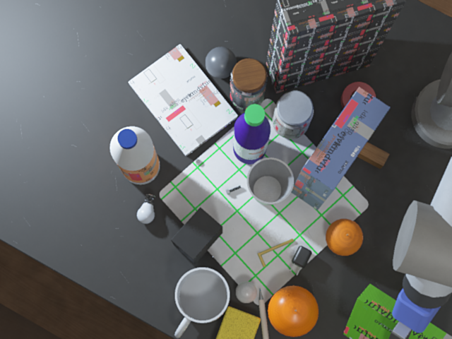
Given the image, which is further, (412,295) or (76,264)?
(76,264)

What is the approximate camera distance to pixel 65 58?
144.9 cm

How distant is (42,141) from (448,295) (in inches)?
29.87

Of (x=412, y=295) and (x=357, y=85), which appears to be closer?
(x=412, y=295)

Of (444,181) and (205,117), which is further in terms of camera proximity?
(205,117)

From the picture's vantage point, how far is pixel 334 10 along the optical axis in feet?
3.79

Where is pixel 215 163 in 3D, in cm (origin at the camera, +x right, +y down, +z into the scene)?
(-1.8, -1.1, 141.0)

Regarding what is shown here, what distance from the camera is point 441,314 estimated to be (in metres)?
1.36

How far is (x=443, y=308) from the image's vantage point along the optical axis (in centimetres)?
136.3

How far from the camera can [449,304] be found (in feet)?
4.47

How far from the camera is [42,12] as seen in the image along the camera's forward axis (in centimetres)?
146.6

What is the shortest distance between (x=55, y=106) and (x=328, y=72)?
0.50 meters

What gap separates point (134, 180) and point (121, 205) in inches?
2.37

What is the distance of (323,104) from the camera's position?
1434 millimetres

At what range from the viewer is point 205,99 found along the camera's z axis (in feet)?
4.67

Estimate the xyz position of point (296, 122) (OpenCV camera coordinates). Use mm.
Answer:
(118, -79, 1325)

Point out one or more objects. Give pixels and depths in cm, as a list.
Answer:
- ball (246, 292): 132.9 cm
- charger (301, 257): 135.6 cm

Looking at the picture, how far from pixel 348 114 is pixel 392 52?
298 millimetres
